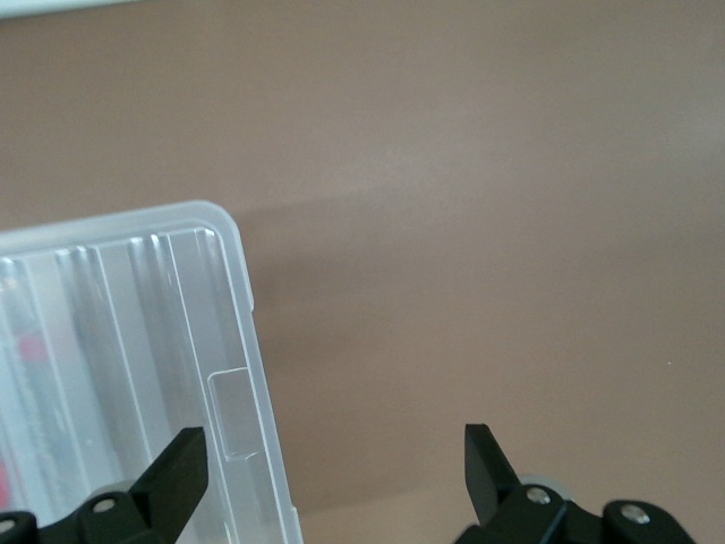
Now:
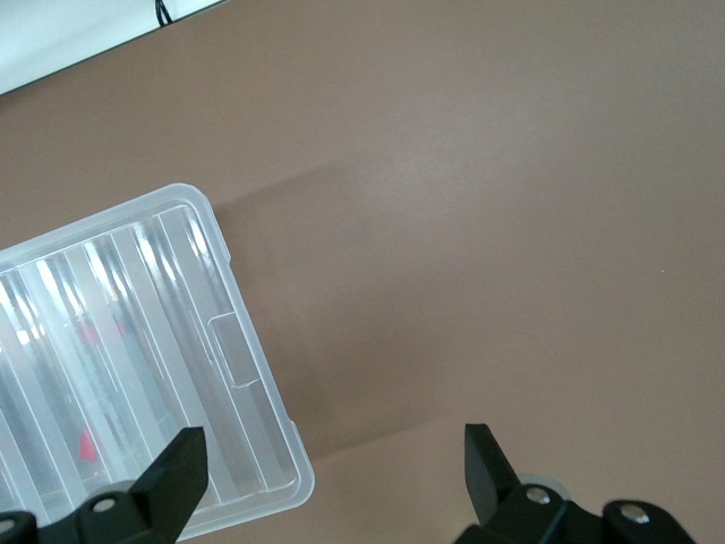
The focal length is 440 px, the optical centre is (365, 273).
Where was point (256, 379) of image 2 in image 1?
[259, 451]
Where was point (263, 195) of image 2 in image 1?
[277, 216]
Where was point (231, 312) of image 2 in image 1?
[242, 368]
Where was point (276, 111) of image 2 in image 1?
[312, 124]
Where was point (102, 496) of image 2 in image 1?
on the gripper
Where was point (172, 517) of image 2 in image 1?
on the gripper
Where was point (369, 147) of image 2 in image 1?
[409, 187]
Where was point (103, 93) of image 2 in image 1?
[98, 54]
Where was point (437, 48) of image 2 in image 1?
[501, 95]
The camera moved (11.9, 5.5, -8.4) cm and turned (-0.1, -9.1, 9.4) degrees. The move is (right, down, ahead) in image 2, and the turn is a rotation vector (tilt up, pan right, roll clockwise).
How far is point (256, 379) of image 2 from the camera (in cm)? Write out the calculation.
Match in image 1: (259, 451)
Lens distortion: small
Without the rotation = (259, 451) rotated by (0.1, 9.1, -9.4) degrees = (360, 456)
Disparity in x = 360 − 256 = 104 px
Pixels from centre = 360 − 365 = -5 px
Depth = (focal length × move right − pixels from centre × move ahead) ÷ disparity = (440 × 11.9 − (-5) × (-8.4)) ÷ 104 = (5236 − 42) ÷ 104 = 5194 ÷ 104 = 49.9 cm
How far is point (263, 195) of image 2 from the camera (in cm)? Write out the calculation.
Match in image 1: (277, 216)
Lens distortion: small
Without the rotation = (277, 216) rotated by (0.1, 9.1, -9.4) degrees = (340, 226)
Disparity in x = 340 − 263 = 77 px
Pixels from centre = 340 − 365 = -25 px
Depth = (focal length × move right − pixels from centre × move ahead) ÷ disparity = (440 × 11.9 − (-25) × (-8.4)) ÷ 77 = (5236 − 210) ÷ 77 = 5026 ÷ 77 = 65.3 cm
